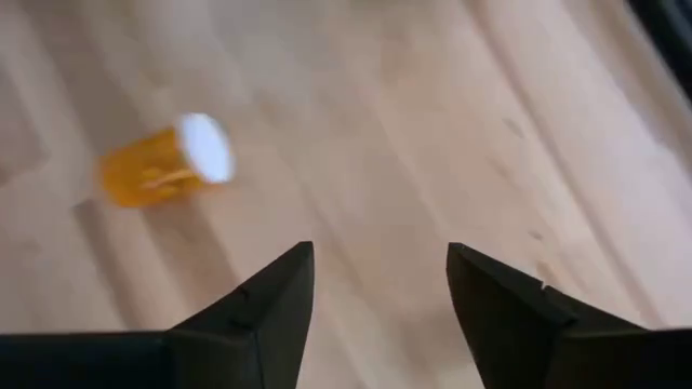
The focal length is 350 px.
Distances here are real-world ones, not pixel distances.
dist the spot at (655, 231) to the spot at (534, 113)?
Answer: They're about 10.9 centimetres apart.
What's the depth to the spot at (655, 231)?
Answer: Roughly 22.6 centimetres from the viewpoint.
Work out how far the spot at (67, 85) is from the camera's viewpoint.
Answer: The camera is 25.2 centimetres from the spot at (67, 85).
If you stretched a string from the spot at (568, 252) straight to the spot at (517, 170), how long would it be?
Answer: I'd say 6.3 centimetres.
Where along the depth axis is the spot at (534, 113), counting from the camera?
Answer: The spot at (534, 113) sits about 23.4 centimetres away.
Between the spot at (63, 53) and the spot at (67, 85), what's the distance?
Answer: About 2.5 centimetres apart.
